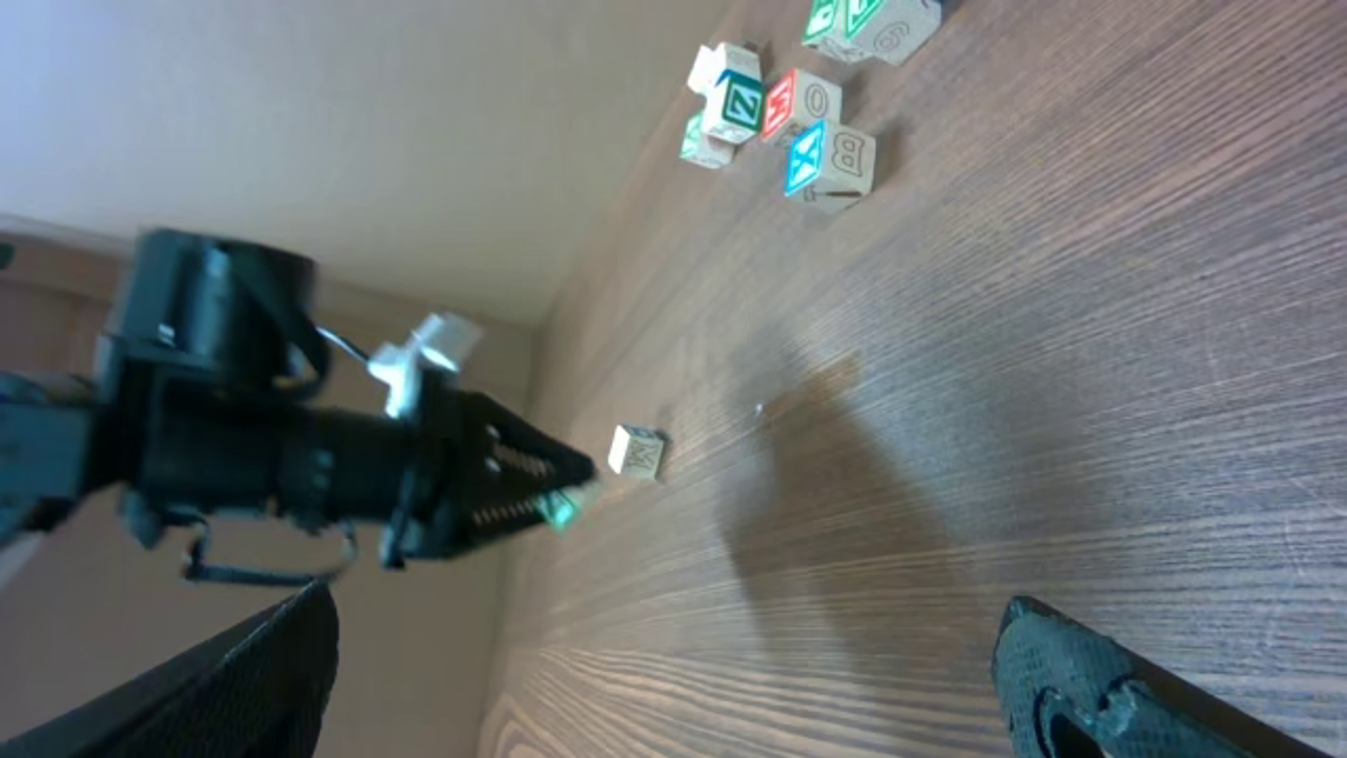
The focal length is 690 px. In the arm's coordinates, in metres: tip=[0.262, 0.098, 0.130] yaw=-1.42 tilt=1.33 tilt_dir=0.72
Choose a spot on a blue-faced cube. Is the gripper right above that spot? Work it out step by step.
Blue-faced cube: at (830, 165)
Going straight down, the gripper lands at: (1270, 684)
Error right in the image ≈ -0.080 m
Error up in the image ≈ 0.227 m
Image right, in the arm's axes = (cos(yaw), sin(yaw)) = (cos(-1.42), sin(-1.42)) = (0.150, -0.989)
Image up, in the arm's axes = (-sin(yaw), cos(yaw)) = (0.989, 0.150)
Move = error right * image right + error up * image up = -0.080 * (0.150, -0.989) + 0.227 * (0.989, 0.150) = (0.213, 0.113) m
Goal = tip + move = (0.262, 0.098) + (0.213, 0.113) = (0.475, 0.211) m
Distance to move = sqrt(0.213^2 + 0.113^2) = 0.241 m
Lined up (within 0.02 m)? 0.241 >= 0.02, so no
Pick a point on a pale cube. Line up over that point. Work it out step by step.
Pale cube: at (638, 443)
Going straight down, the gripper lands at: (1270, 684)
Error right in the image ≈ -0.325 m
Error up in the image ≈ 0.191 m
Image right, in the arm's axes = (cos(yaw), sin(yaw)) = (cos(-1.42), sin(-1.42)) = (0.150, -0.989)
Image up, in the arm's axes = (-sin(yaw), cos(yaw)) = (0.989, 0.150)
Move = error right * image right + error up * image up = -0.325 * (0.150, -0.989) + 0.191 * (0.989, 0.150) = (0.140, 0.350) m
Goal = tip + move = (0.262, 0.098) + (0.140, 0.350) = (0.402, 0.448) m
Distance to move = sqrt(0.140^2 + 0.350^2) = 0.377 m
Lined up already (within 0.02 m)? 0.377 >= 0.02, so no
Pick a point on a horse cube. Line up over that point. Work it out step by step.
Horse cube: at (807, 95)
Going straight down, the gripper lands at: (1270, 684)
Error right in the image ≈ -0.090 m
Error up in the image ≈ 0.290 m
Image right, in the arm's axes = (cos(yaw), sin(yaw)) = (cos(-1.42), sin(-1.42)) = (0.150, -0.989)
Image up, in the arm's axes = (-sin(yaw), cos(yaw)) = (0.989, 0.150)
Move = error right * image right + error up * image up = -0.090 * (0.150, -0.989) + 0.290 * (0.989, 0.150) = (0.273, 0.133) m
Goal = tip + move = (0.262, 0.098) + (0.273, 0.133) = (0.535, 0.231) m
Distance to move = sqrt(0.273^2 + 0.133^2) = 0.304 m
Lined up already (within 0.02 m)? 0.304 >= 0.02, so no
